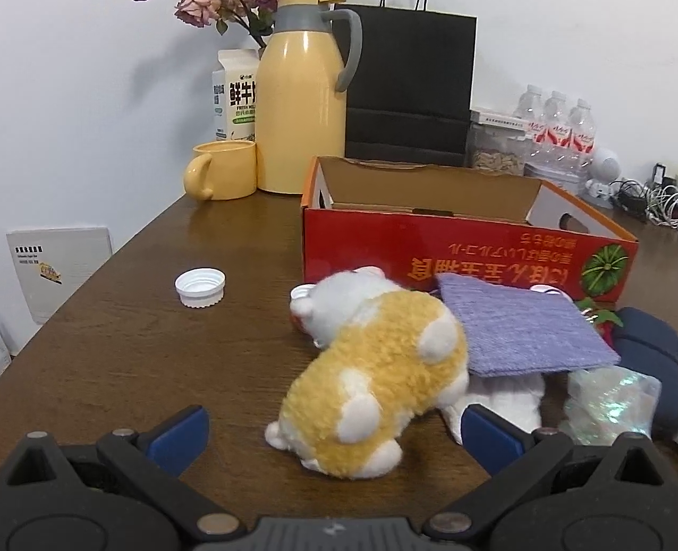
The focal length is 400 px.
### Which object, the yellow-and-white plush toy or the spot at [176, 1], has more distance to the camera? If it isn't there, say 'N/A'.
the spot at [176, 1]

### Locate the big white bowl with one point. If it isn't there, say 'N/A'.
N/A

